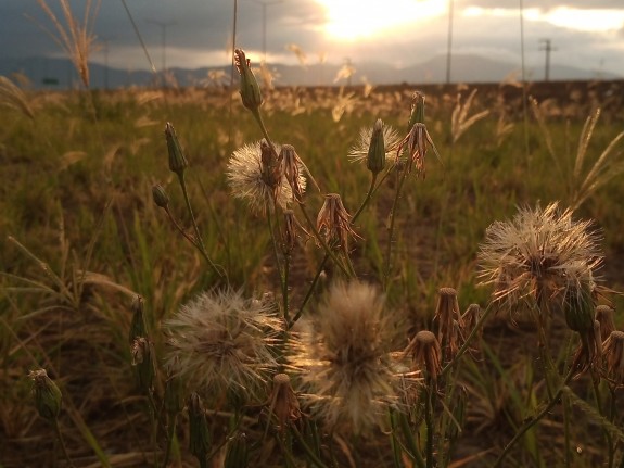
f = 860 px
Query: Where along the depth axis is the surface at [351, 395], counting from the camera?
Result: 18 centimetres
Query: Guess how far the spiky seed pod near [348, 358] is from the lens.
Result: 18 centimetres
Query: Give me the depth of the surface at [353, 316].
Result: 18 centimetres
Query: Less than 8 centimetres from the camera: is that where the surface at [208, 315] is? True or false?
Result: false
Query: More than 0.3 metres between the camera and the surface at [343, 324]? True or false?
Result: false
